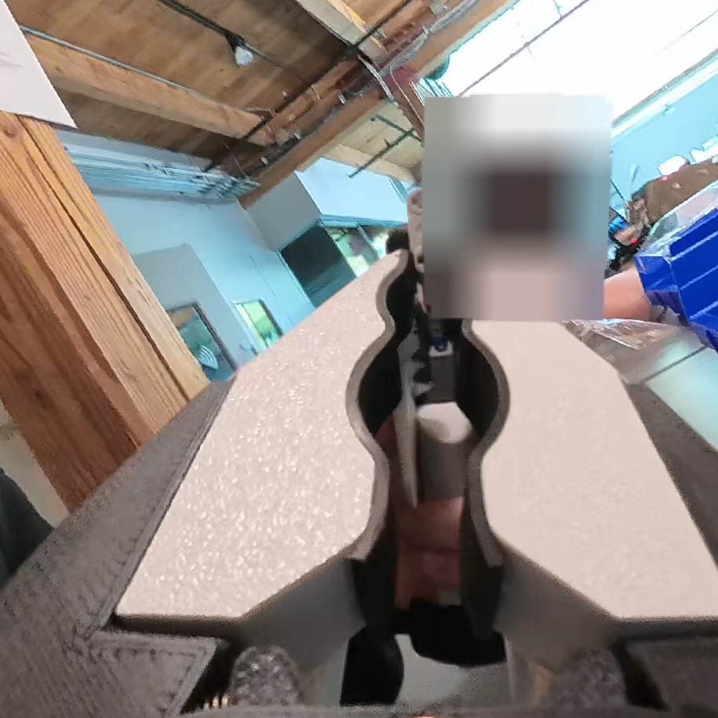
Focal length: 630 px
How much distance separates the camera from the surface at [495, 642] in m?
0.240 metres
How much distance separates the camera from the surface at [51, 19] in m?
3.516 metres
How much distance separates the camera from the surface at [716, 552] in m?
0.068 metres
